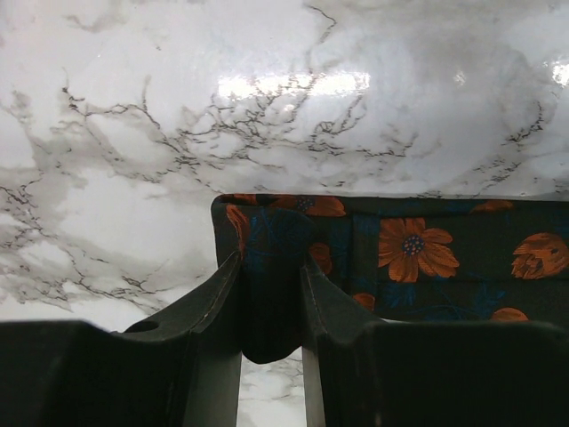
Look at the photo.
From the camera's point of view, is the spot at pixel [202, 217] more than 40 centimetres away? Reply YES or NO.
NO
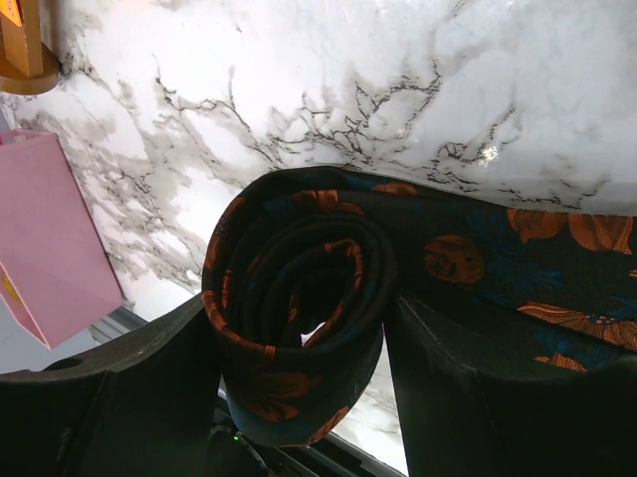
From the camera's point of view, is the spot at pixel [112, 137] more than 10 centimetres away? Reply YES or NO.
YES
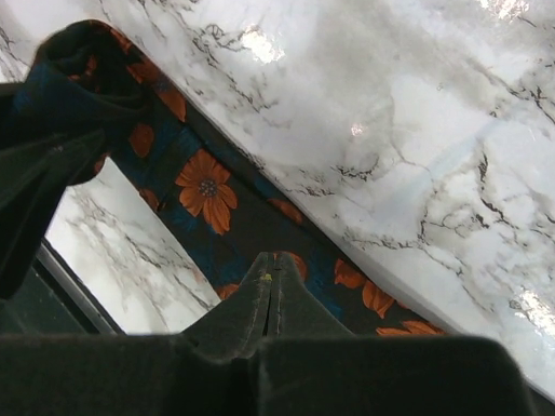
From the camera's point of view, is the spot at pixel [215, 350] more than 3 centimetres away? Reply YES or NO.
YES
